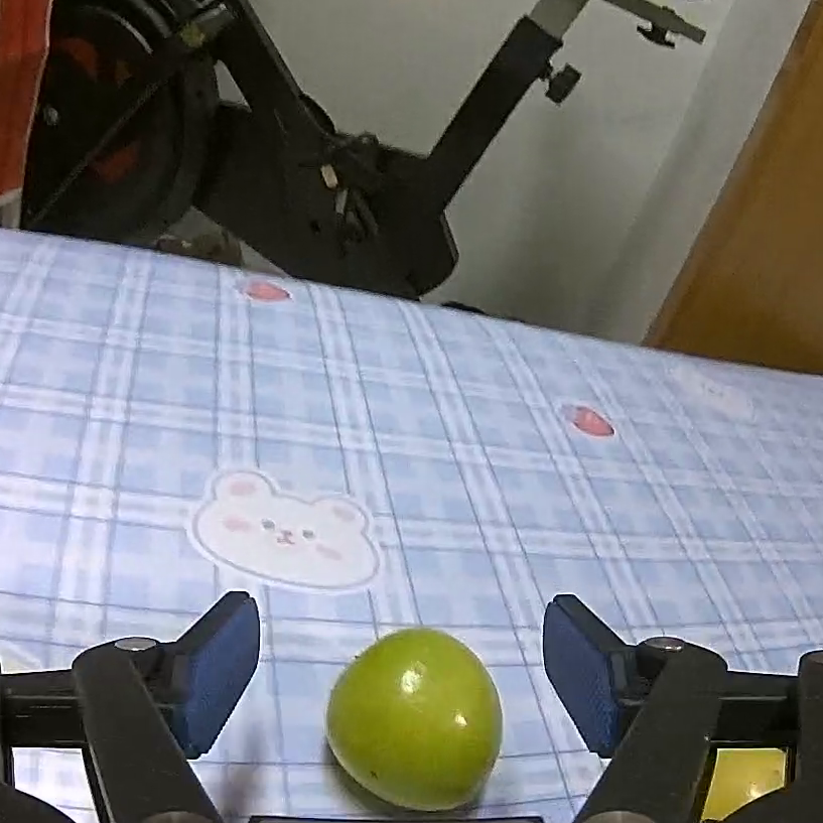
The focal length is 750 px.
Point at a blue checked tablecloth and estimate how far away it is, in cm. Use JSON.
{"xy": [9, 436], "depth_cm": 24.2}
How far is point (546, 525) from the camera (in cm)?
29.6
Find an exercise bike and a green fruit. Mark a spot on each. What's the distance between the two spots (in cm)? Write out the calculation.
Exercise bike: at (311, 154), depth ≈ 77.0 cm
Green fruit: at (414, 720), depth ≈ 16.7 cm
Gap in the image plane ≈ 37.5 cm
Depth gap = 77.0 - 16.7 = 60.3 cm
Distance = sqrt(gap in the image plane^2 + depth gap^2) = sqrt(37.5^2 + 60.3^2) = 71.0 cm
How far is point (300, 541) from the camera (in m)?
0.250
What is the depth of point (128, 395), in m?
0.280
